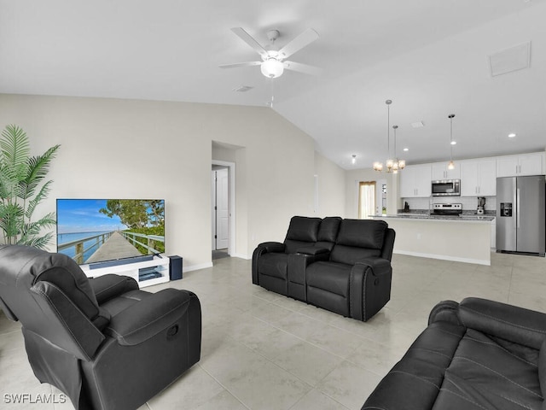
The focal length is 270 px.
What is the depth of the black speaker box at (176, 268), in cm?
410.5
